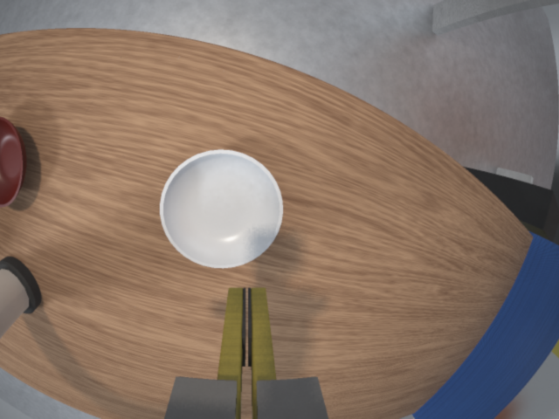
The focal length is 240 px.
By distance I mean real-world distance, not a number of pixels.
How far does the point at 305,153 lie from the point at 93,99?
0.723 feet

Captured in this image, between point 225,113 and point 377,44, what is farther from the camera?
point 377,44

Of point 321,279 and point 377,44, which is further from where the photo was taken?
point 377,44

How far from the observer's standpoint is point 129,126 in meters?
0.187

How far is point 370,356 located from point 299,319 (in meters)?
0.198

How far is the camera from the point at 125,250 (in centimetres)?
21.8

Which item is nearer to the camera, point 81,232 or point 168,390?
point 81,232

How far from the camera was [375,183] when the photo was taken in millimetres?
261

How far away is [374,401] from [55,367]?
708 mm

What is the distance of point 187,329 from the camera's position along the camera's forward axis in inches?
10.31

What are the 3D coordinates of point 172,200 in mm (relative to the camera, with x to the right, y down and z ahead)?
(-95, -8, 202)

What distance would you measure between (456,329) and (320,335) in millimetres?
407

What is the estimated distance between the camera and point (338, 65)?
0.961 m

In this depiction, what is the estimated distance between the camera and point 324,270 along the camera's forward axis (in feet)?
0.909

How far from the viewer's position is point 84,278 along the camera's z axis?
21.4cm

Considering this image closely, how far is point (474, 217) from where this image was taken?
1.079 feet

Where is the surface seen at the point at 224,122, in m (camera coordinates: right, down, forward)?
(-0.048, -0.080, 0.208)
